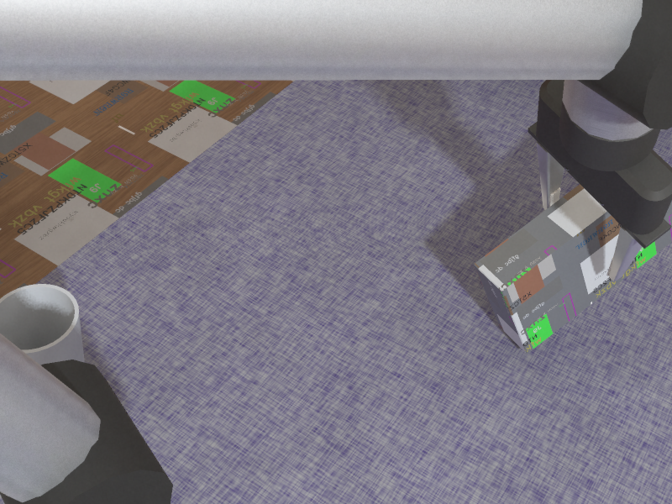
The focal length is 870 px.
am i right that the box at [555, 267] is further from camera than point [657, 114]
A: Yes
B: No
A
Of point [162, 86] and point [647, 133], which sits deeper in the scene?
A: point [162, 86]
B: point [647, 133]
A
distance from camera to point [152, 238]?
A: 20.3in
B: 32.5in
B
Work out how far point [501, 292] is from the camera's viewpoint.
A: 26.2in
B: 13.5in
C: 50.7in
A
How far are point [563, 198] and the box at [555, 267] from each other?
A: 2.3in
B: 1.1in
A
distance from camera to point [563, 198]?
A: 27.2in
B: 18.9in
A
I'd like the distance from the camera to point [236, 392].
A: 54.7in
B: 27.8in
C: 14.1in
B
